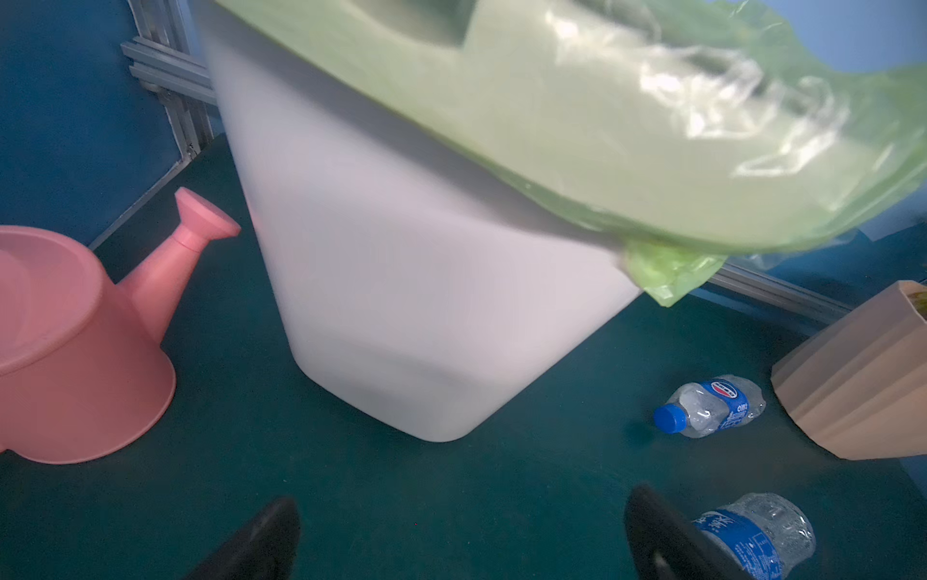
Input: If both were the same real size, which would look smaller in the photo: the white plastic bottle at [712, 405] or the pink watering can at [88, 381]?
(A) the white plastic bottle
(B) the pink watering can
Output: A
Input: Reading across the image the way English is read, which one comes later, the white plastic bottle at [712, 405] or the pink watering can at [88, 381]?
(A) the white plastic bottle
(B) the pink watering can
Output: A
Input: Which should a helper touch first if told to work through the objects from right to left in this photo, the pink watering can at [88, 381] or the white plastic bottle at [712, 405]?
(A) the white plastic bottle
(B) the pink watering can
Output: A
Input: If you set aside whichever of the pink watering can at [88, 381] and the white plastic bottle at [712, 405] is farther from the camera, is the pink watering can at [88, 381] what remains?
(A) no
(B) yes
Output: B
